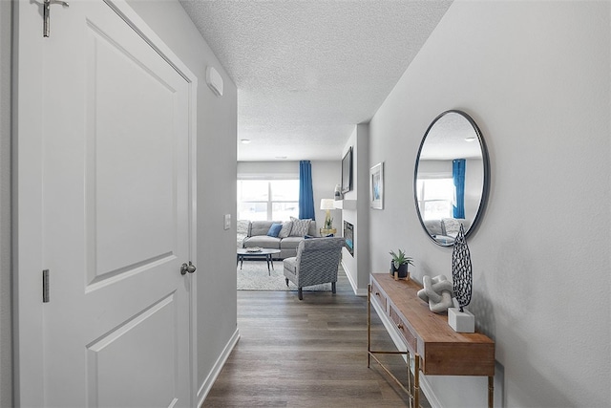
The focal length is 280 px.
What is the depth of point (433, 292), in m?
1.461
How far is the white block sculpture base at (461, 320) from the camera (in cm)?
125.5
